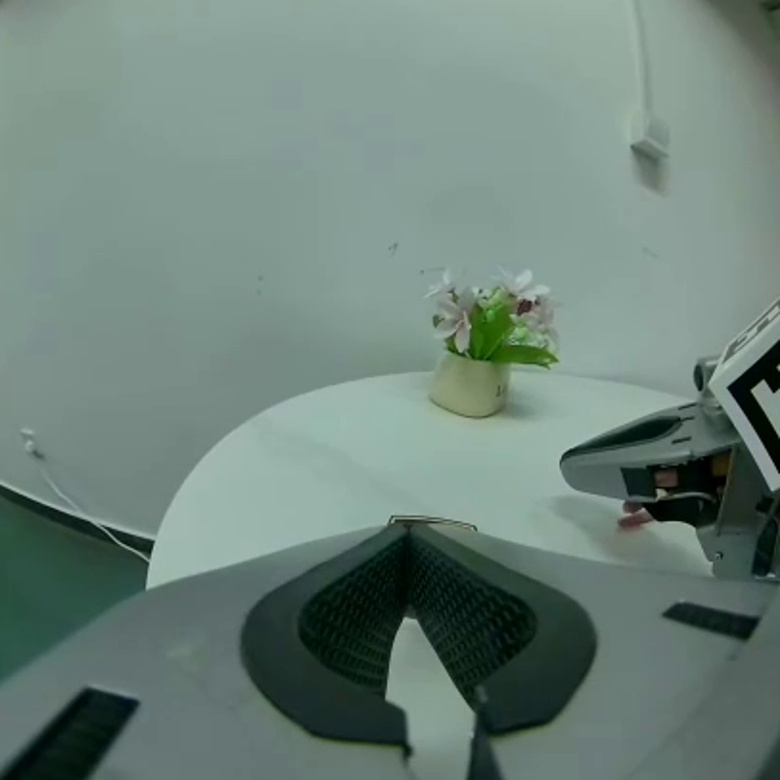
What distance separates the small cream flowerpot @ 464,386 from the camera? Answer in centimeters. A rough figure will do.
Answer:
37 centimetres.
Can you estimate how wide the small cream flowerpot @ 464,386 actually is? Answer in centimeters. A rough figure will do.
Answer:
7 centimetres.
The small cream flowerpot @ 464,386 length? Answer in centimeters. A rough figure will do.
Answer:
10 centimetres.
